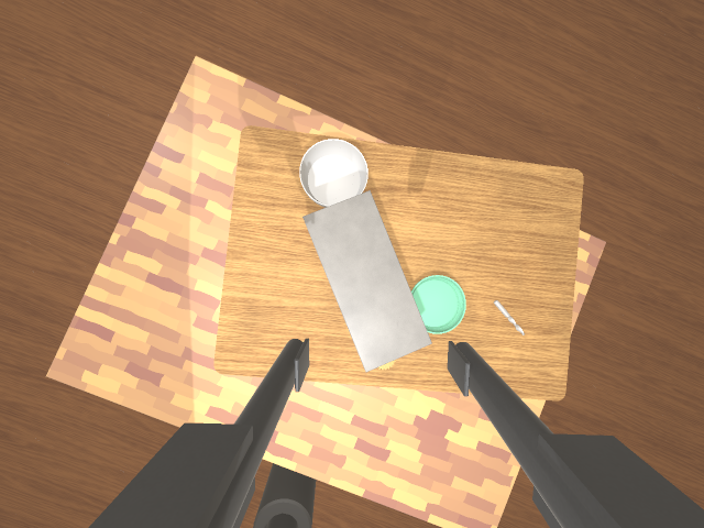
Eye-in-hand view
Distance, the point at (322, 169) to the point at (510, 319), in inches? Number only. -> 15.9
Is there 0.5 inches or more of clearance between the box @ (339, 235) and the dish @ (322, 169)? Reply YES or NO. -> NO
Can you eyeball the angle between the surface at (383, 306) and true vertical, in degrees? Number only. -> 90
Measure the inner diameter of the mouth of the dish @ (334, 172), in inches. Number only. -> 4.0
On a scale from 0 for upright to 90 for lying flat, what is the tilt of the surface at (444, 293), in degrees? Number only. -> 90
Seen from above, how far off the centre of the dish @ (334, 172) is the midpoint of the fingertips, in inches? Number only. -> 7.7
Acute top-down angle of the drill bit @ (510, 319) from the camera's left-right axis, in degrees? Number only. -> 49
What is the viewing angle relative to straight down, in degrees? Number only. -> 4
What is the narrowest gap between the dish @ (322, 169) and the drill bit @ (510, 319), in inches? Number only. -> 11.3
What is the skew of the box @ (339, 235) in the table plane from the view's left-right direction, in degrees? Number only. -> 68
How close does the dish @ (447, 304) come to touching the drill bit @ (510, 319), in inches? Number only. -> 2.3
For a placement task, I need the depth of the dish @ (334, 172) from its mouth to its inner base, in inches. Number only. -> 1.4
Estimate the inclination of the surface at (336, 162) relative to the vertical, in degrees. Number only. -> 90
